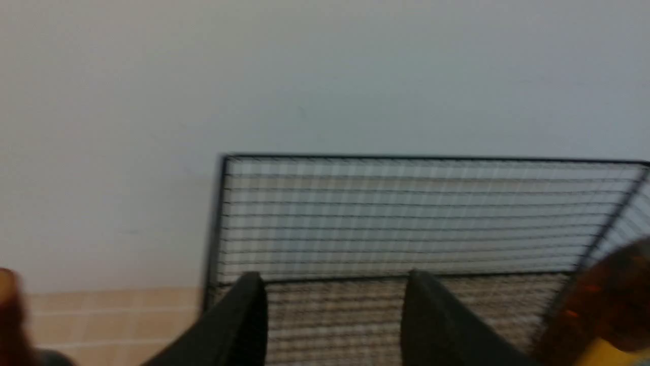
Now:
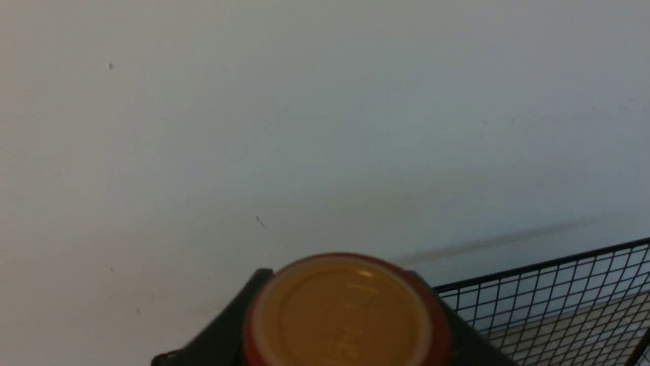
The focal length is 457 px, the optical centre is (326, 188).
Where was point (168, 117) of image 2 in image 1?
out of view
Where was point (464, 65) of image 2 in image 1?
out of view
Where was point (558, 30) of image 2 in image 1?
out of view
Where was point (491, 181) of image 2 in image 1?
[503, 111]
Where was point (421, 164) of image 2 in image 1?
[451, 78]
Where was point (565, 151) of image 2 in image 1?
[566, 100]
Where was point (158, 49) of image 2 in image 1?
out of view
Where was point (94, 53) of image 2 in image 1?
out of view
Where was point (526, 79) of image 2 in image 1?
[546, 25]
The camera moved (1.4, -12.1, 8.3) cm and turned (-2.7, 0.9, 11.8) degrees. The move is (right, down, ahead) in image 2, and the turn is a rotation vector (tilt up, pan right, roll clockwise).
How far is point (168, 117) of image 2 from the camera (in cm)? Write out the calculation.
In image 1: out of view, so can't triangulate
Depth: about 25.9 cm
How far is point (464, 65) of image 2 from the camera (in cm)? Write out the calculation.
In image 1: out of view, so can't triangulate
Depth: about 28.8 cm
